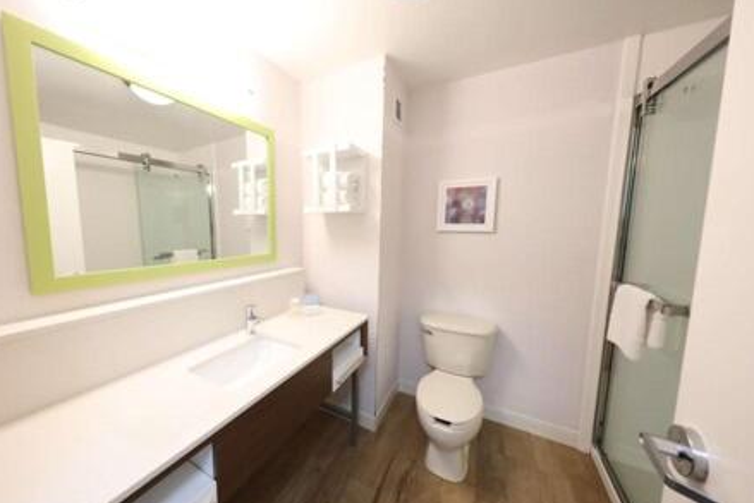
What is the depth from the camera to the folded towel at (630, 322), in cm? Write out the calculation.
Opposite edges: (638, 286), (623, 356)
Physical size across the line of sight ~ 29.3 cm
Size in the image = sqrt((638 - 623)**2 + (356 - 286)**2) = 72 px
Focal length ~ 290 px
Distance = focal length * physical size / size in the image = 290 * 29.3 / 72 = 118.0 cm
